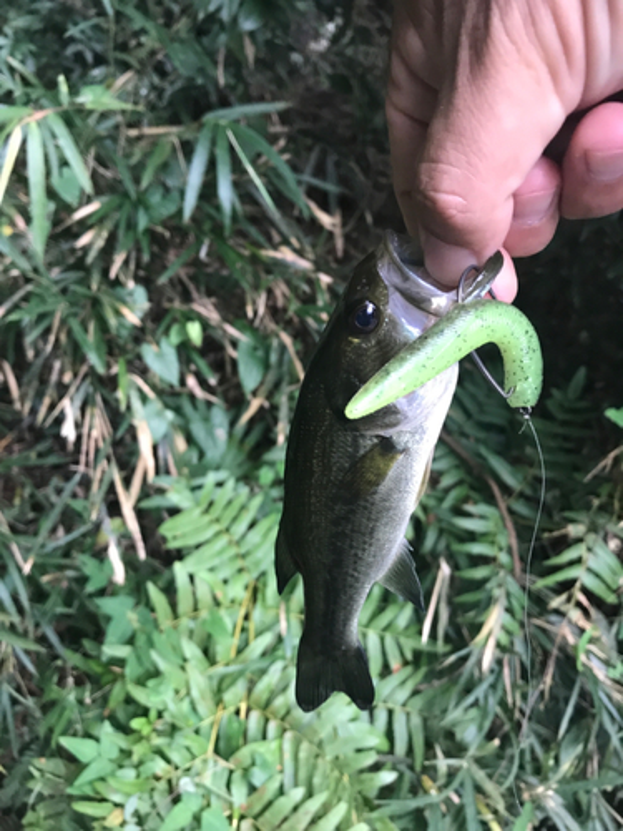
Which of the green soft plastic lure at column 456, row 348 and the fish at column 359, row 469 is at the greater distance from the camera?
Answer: the fish
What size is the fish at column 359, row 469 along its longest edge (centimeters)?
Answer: about 13.3 cm
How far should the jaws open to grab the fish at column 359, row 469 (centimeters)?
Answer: about 4.0 cm
